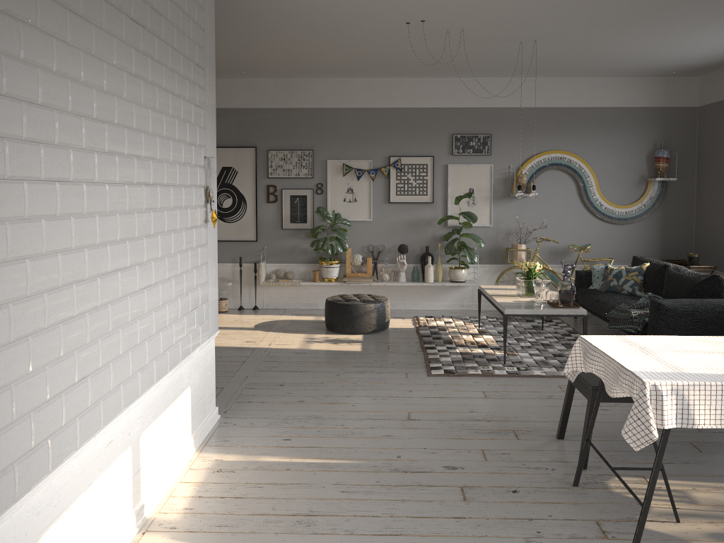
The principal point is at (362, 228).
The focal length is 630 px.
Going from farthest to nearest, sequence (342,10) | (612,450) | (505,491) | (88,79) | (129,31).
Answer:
(342,10)
(612,450)
(505,491)
(129,31)
(88,79)

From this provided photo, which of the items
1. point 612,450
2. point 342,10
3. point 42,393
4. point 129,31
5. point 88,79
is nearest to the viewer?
point 42,393

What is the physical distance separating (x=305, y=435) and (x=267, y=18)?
3405mm

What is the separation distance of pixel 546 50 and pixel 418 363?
11.4ft

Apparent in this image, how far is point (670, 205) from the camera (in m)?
8.04

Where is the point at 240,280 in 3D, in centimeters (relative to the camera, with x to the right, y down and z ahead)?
(-157, 67, 812)

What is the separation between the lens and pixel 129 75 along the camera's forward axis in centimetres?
270

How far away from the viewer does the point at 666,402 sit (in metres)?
2.44

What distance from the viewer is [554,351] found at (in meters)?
5.99

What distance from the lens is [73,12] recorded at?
2.21m

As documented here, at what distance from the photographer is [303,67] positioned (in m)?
7.38

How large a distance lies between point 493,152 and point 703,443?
4.85 meters

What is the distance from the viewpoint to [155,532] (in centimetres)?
280

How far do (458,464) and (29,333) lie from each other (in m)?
2.44

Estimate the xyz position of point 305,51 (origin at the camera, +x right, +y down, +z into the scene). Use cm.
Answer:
(-59, -185, 653)

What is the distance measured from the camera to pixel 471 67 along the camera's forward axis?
24.2 feet

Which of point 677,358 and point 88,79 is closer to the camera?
point 88,79

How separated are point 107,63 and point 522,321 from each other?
19.4ft

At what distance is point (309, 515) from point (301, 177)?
18.3 feet

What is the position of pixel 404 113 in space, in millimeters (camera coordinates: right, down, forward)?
(543, -1488, 8073)

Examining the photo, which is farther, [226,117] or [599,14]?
[226,117]

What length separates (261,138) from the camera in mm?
8141

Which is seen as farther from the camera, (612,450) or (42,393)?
(612,450)
